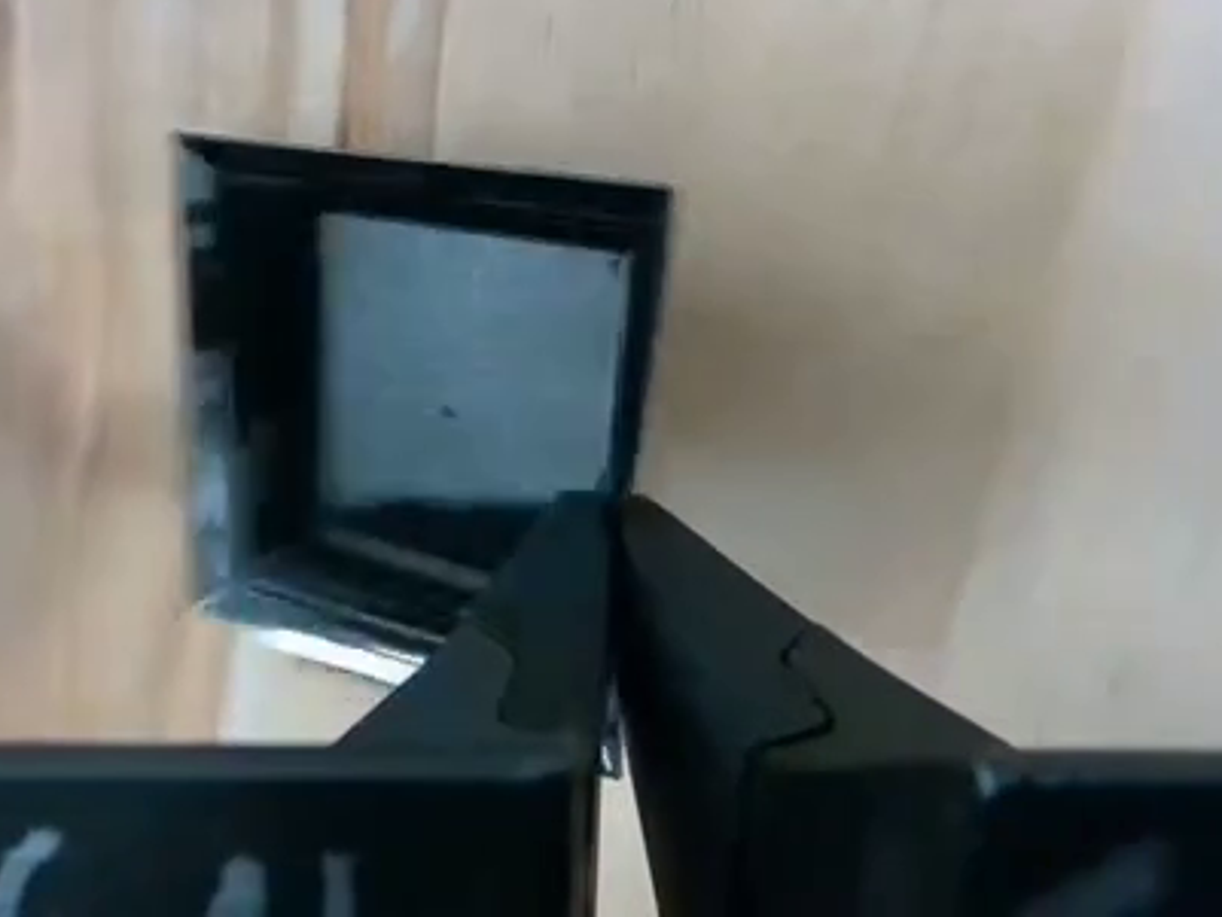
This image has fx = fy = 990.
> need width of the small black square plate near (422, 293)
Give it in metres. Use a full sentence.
To fit around the small black square plate near (422, 293), the fingers should spread 0.063 m.
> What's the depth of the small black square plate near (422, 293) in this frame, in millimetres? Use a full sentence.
The distance from the camera to the small black square plate near (422, 293) is 131 mm.
